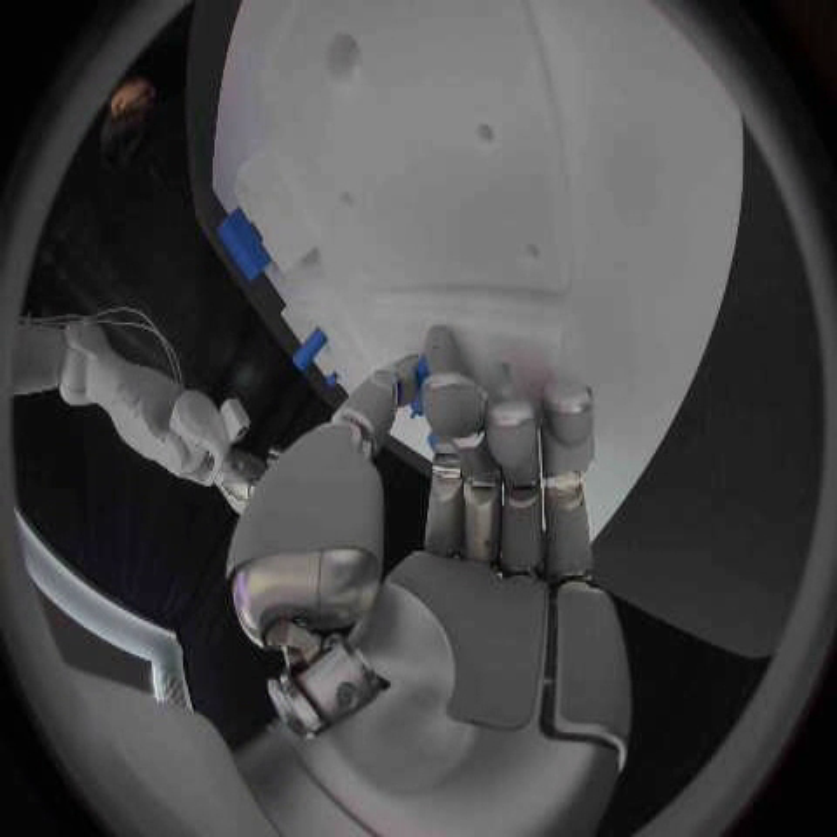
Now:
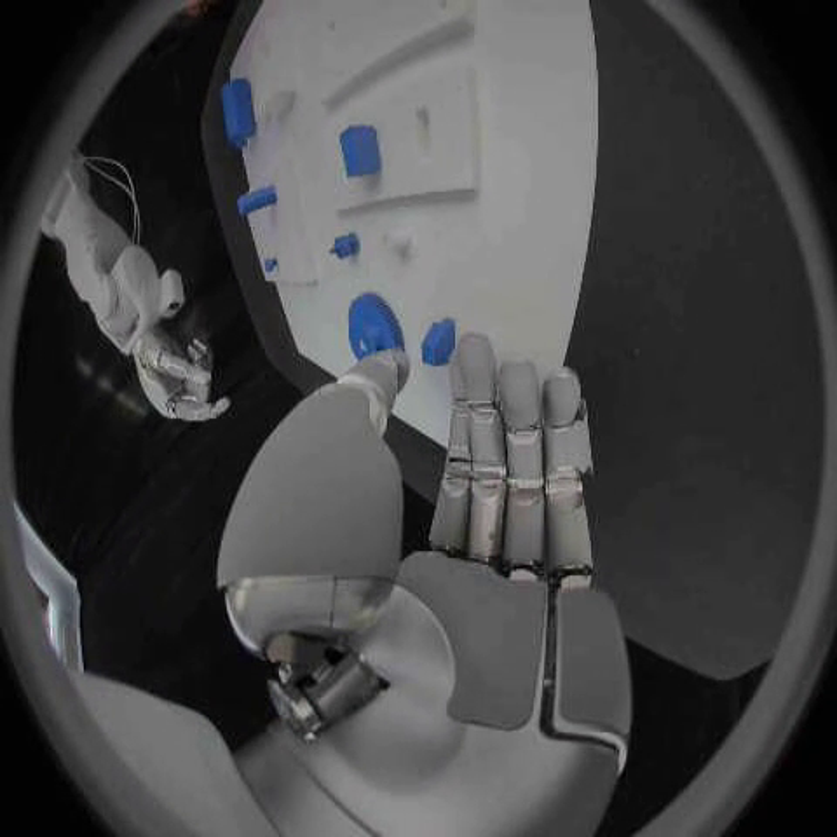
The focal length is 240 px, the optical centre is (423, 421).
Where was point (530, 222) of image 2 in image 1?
[599, 452]
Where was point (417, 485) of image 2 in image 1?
hidden
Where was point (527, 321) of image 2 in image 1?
[589, 490]
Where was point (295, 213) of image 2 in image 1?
[353, 353]
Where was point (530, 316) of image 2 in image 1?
[592, 489]
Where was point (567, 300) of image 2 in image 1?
[620, 491]
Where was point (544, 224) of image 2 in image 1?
[610, 455]
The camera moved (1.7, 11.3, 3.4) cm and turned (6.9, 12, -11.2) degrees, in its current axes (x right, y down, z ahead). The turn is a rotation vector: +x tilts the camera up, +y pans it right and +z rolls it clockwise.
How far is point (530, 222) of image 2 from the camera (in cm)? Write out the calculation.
Match in image 1: (599, 452)
Lens distortion: too large to triangulate
Depth by eye ≈ 8.6 cm
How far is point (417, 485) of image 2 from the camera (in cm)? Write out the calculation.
Match in image 1: hidden, so can't triangulate
Depth by eye ≈ 33.4 cm
